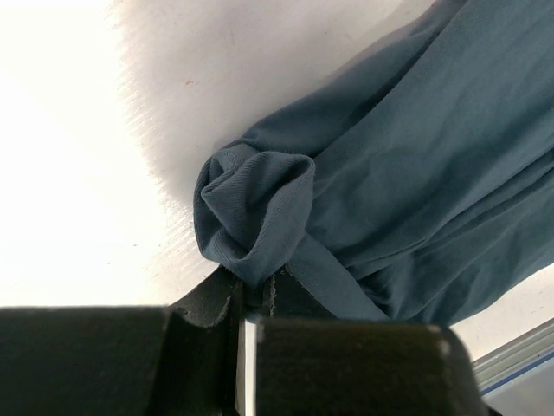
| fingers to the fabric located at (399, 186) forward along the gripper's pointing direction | 0.032 m |
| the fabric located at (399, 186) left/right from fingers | 0.065 m to the right |
